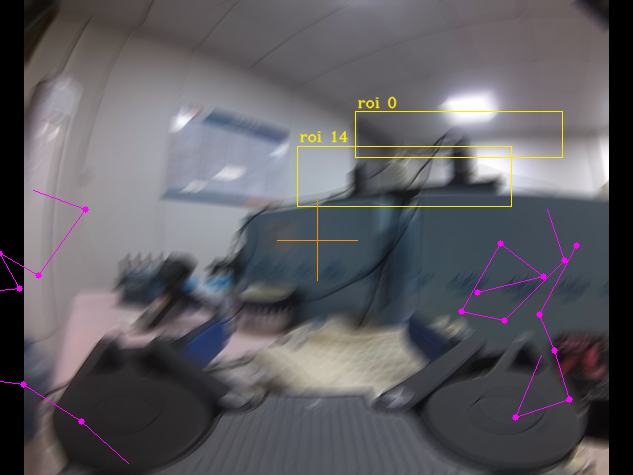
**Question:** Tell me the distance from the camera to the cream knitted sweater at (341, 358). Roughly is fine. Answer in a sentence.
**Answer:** From the viewpoint of this photo, the cream knitted sweater at (341, 358) is 1 ft away.

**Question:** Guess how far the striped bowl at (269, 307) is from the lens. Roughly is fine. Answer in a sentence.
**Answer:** The range from the camera to the striped bowl at (269, 307) is 2 ft.

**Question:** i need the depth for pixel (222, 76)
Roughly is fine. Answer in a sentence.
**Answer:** The camera sees pixel (222, 76) at a depth of 7 ft.

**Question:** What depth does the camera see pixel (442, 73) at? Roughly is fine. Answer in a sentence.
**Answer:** The camera is separated from pixel (442, 73) by 7 ft.

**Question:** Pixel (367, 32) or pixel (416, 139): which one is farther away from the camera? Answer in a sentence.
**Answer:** Of pixel (367, 32) and pixel (416, 139), the one sitting further away is pixel (416, 139).

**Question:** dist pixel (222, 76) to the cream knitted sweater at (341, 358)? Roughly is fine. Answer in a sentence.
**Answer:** A straight line from pixel (222, 76) to the cream knitted sweater at (341, 358) would be 8 ft long.

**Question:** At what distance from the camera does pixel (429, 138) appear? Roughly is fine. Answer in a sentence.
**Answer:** The z-distance from the camera to pixel (429, 138) is 12 ft.

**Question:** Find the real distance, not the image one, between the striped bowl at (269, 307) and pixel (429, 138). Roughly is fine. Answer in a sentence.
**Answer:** The striped bowl at (269, 307) and pixel (429, 138) are 13 ft apart.

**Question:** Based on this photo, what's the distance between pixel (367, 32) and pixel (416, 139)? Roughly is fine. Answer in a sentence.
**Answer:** The segment joining pixel (367, 32) and pixel (416, 139) has a length of 8 ft.

